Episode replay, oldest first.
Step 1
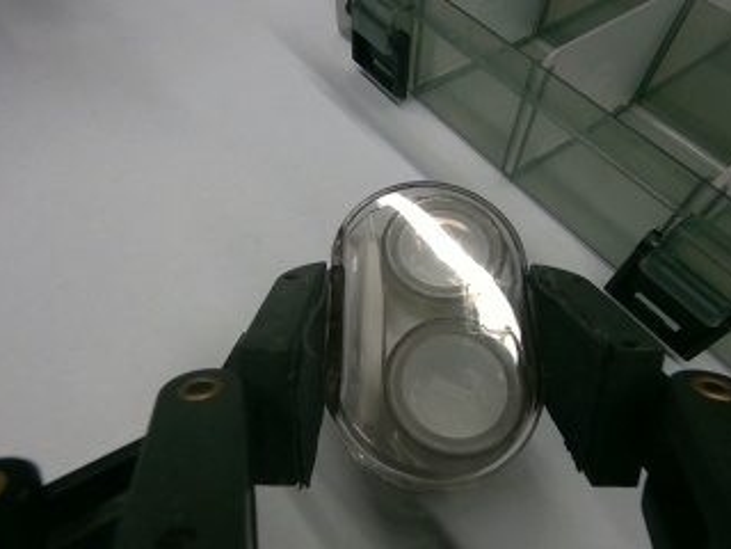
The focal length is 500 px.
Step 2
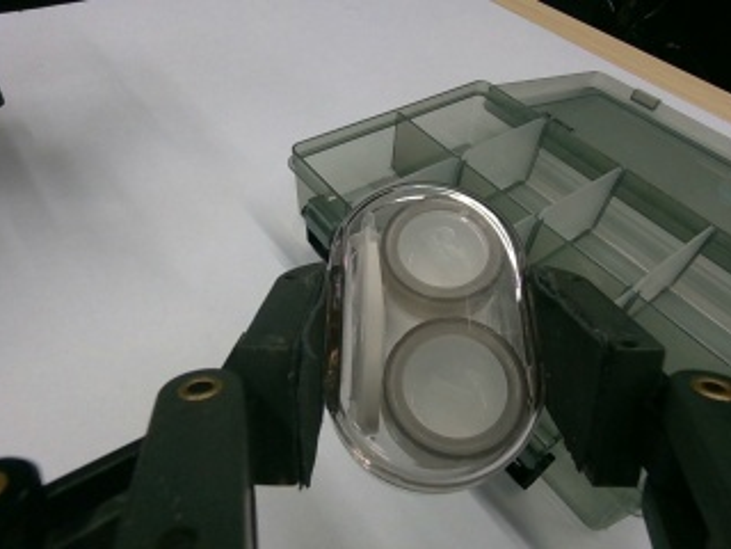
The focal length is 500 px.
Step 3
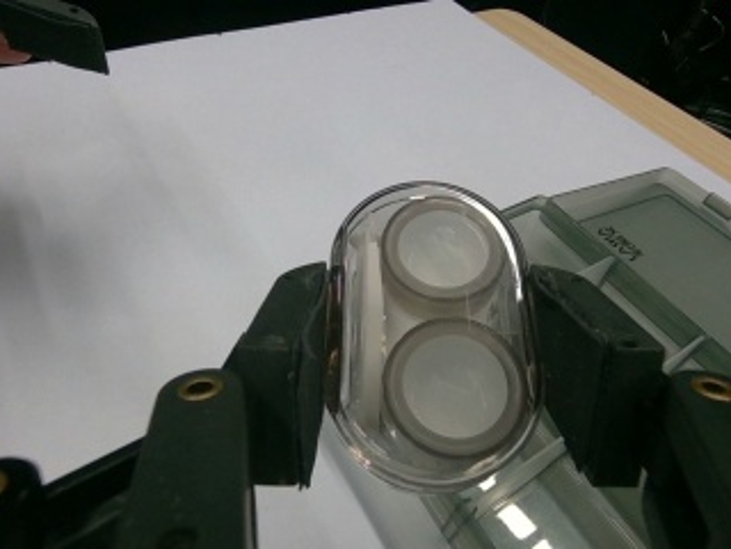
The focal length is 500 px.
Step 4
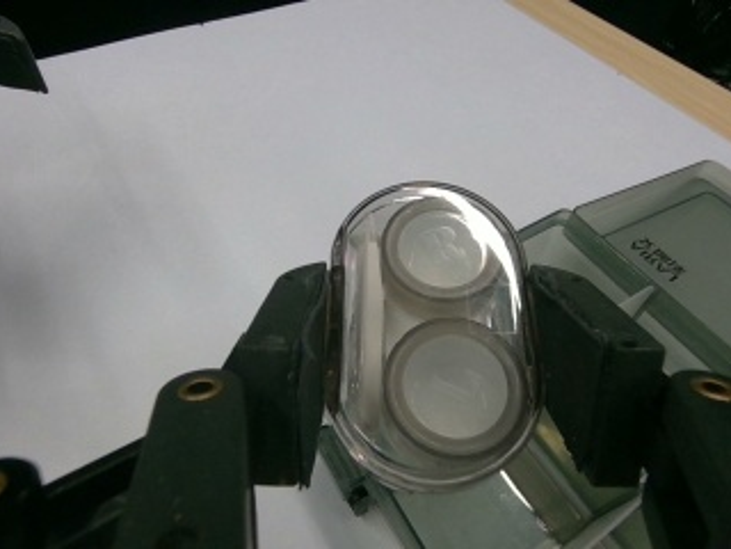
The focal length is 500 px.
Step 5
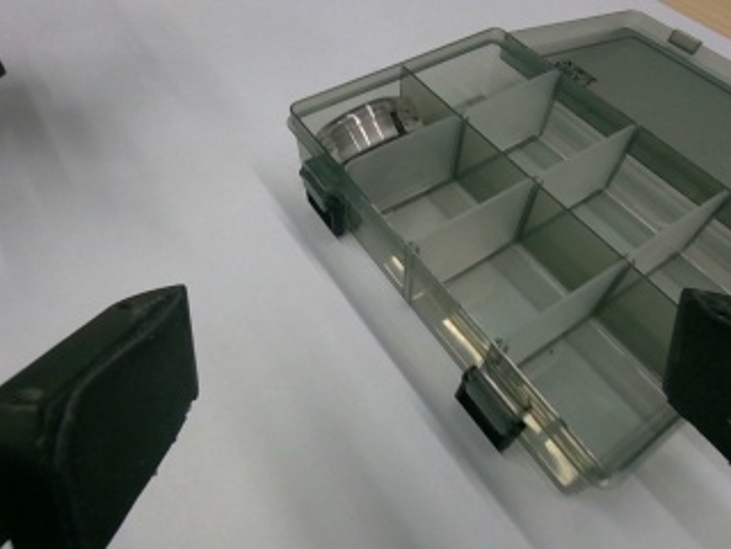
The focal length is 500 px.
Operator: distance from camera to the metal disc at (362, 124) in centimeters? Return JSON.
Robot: {"value_cm": 21.8}
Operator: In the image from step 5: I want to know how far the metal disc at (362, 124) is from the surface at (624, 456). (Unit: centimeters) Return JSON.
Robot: {"value_cm": 16.2}
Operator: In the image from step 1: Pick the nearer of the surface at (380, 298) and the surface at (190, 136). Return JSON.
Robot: {"value": "surface at (380, 298)"}
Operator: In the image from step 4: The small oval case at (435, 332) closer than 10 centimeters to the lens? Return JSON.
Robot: {"value": true}
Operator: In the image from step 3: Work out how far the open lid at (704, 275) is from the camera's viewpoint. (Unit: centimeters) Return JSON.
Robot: {"value_cm": 27.0}
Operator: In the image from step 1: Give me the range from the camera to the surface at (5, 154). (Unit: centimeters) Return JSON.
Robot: {"value_cm": 16.3}
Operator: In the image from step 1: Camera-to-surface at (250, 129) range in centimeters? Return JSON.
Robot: {"value_cm": 16.9}
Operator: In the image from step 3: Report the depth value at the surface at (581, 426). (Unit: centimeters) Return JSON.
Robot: {"value_cm": 7.4}
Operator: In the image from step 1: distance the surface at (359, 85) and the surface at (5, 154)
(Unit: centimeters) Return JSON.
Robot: {"value_cm": 11.9}
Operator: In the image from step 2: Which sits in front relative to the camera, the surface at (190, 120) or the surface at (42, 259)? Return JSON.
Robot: {"value": "surface at (42, 259)"}
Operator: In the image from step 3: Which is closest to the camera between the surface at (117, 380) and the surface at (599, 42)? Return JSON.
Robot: {"value": "surface at (117, 380)"}
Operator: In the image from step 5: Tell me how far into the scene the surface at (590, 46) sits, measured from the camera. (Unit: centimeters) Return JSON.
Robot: {"value_cm": 30.8}
